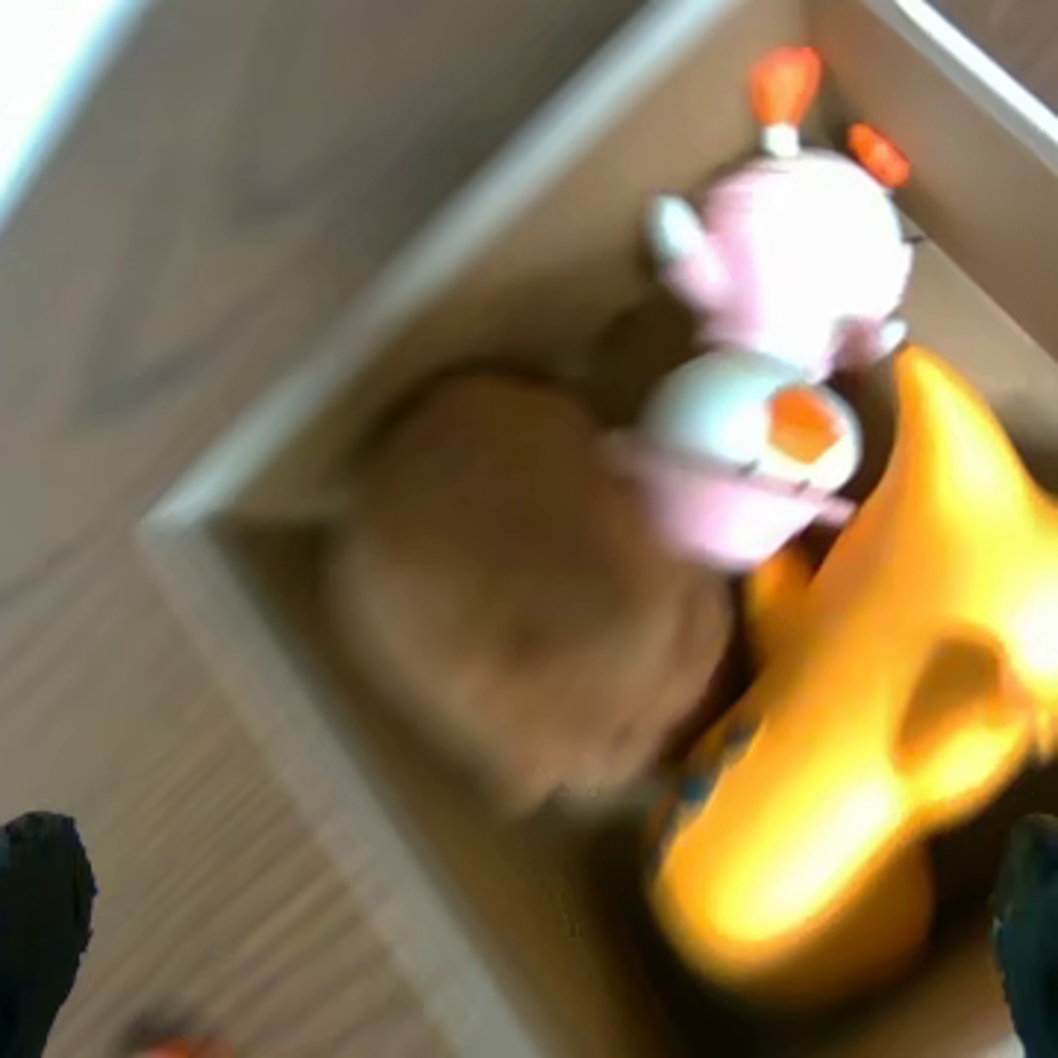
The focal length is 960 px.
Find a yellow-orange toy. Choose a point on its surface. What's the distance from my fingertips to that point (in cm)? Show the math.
Where the fingertips would meet: pixel (513, 868), depth: about 9.5 cm
Yellow-orange toy: pixel (938, 642), depth: about 19.0 cm
Forward = object depth - fingertip depth = 19.0 - 9.5 = 9.5 cm
Right of the fingertips: about 8.4 cm
Down from the fingertips: about -1.1 cm
Distance = sqrt(forward^2 + right^2 + down^2) = sqrt(9.5^2 + 8.4^2 + (-1.1)^2) = 12.7 cm
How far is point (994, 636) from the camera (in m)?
0.187
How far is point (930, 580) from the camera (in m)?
0.192
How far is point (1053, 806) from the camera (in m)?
0.235
